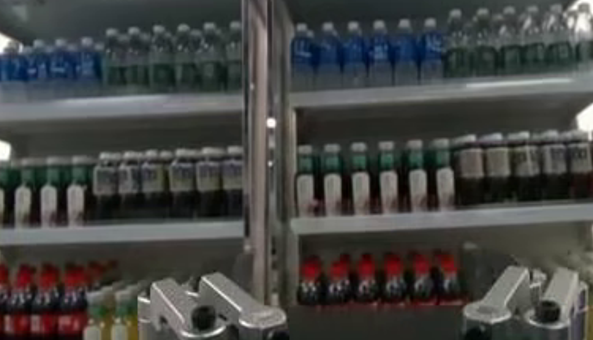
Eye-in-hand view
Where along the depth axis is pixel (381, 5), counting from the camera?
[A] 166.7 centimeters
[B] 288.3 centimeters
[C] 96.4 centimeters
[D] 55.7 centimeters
A
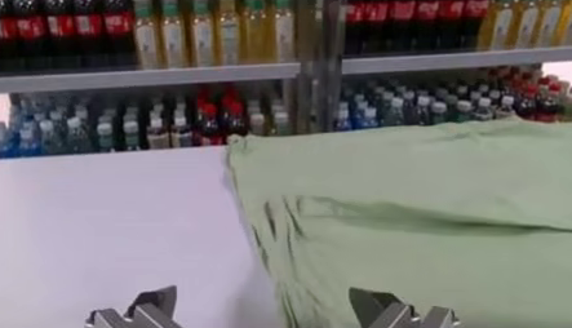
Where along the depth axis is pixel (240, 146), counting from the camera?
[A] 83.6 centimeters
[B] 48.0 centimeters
B
